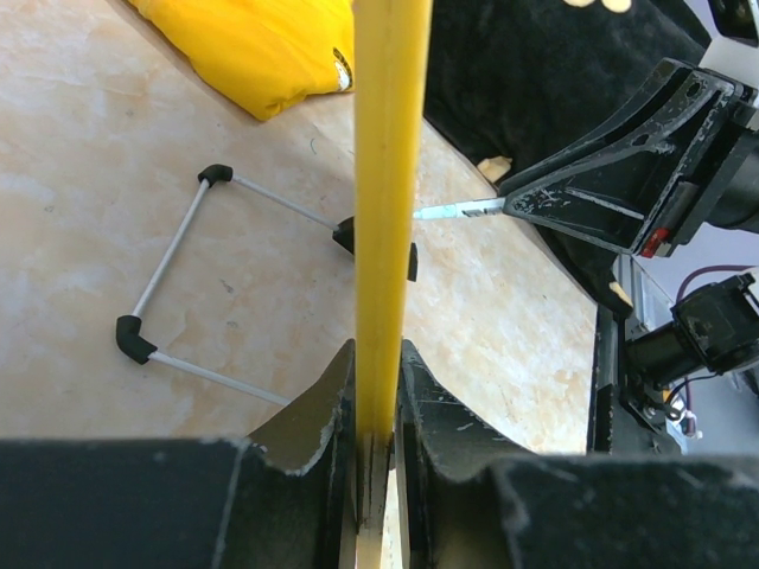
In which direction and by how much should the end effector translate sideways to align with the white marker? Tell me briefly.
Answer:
Probably 2.3 inches right.
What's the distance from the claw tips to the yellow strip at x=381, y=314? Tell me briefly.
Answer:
roughly 3.0 inches
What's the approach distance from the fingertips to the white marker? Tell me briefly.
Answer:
About 5.9 inches along the axis.
